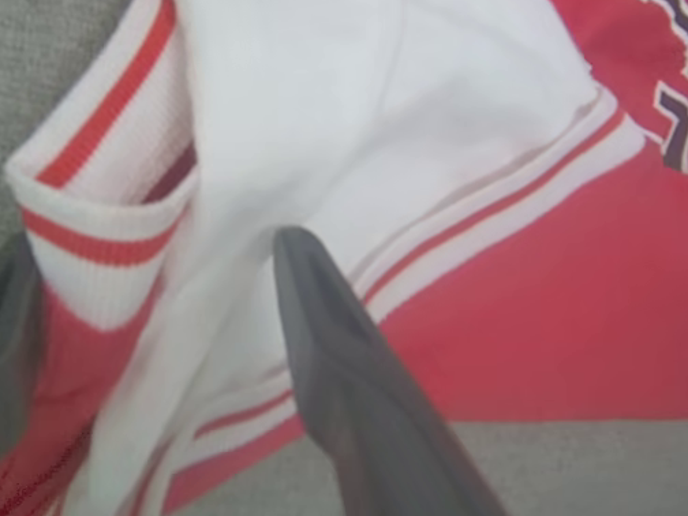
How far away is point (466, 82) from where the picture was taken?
0.454 feet

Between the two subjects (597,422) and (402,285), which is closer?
(402,285)

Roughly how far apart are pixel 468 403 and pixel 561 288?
0.037 meters

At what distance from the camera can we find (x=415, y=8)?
0.421 ft

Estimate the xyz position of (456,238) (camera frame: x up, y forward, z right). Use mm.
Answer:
(5, 156, 24)

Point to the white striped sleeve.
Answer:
[355,59]

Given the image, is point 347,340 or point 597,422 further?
point 597,422

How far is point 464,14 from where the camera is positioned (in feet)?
0.452

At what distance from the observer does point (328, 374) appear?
0.277 ft

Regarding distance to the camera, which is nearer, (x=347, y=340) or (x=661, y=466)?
(x=347, y=340)

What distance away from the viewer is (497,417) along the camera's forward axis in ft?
0.631

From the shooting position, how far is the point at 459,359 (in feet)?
0.573

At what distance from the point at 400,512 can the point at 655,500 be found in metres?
0.206

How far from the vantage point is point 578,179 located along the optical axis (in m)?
0.169

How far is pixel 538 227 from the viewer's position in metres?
0.169

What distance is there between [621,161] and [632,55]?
0.038 m

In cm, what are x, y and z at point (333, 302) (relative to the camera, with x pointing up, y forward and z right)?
(-0.6, 9.1, -0.2)

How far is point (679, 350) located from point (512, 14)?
11.8 cm
